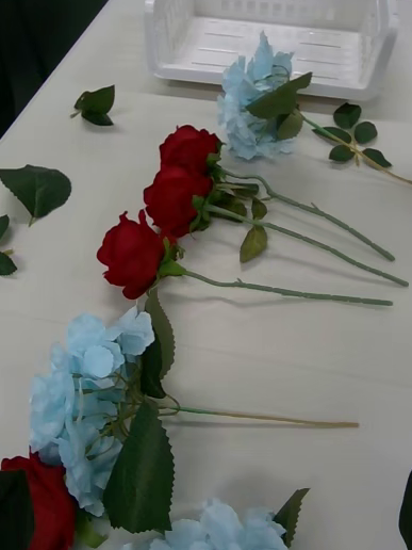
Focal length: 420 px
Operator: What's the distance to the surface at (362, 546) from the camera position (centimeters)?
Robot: Somewhere near 32.4cm.
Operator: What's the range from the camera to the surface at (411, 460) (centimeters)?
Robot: The depth is 35.8cm.
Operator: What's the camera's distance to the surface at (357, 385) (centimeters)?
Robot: Close to 39.8cm.
